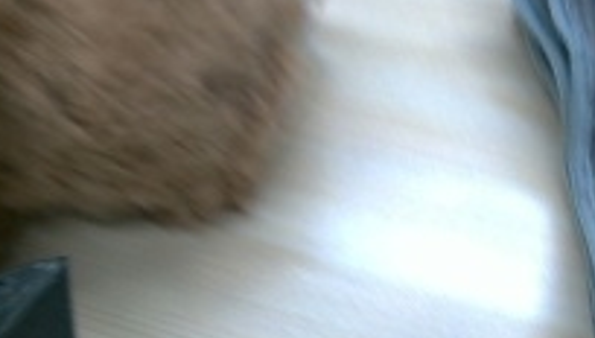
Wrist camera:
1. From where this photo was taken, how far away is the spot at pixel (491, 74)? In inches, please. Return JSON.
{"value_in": 7.9}
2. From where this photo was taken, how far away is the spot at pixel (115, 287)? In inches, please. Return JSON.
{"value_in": 6.5}
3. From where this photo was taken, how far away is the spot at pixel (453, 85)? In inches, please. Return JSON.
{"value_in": 7.8}
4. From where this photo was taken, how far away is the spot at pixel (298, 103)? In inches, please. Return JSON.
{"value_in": 7.8}
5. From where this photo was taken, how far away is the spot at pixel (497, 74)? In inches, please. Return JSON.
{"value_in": 7.9}
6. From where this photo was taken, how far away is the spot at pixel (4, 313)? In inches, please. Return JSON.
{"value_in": 2.9}
